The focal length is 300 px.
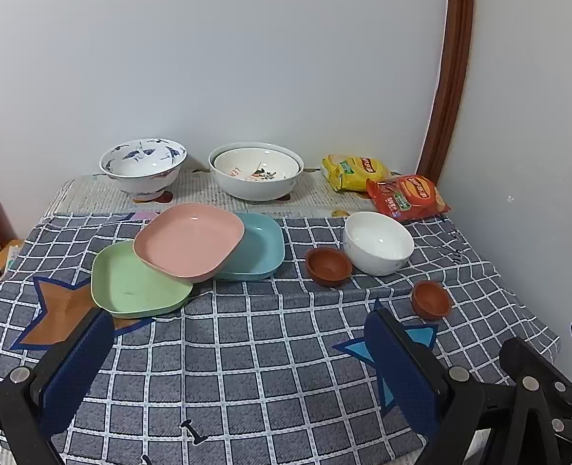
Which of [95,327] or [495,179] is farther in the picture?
[495,179]

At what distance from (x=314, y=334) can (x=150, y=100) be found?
0.571 m

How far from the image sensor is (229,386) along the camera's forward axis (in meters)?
0.299

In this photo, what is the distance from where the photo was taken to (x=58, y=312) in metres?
0.304

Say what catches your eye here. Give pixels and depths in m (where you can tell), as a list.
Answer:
- blue plate (257,249): 0.487 m
- pink plate (190,246): 0.426 m
- blue-patterned bowl (144,166)
- green plate (136,289): 0.379 m
- large white bowl (256,174)

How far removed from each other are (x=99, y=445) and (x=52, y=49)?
2.410 feet

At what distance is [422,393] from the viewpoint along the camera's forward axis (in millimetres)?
72

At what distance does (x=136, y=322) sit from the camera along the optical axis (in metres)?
0.335

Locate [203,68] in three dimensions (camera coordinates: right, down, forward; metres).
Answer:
(-0.167, -0.354, 0.560)

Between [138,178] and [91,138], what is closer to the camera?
[138,178]

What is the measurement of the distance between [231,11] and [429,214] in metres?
0.611

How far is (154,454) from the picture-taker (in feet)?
0.712

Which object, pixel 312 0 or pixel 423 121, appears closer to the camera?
pixel 312 0

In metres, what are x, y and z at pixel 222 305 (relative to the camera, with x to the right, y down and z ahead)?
(-0.079, 0.093, 0.368)

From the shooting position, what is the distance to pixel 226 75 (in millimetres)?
582

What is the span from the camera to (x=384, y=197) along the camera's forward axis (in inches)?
23.25

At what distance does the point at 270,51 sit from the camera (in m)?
0.575

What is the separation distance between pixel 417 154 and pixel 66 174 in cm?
98.8
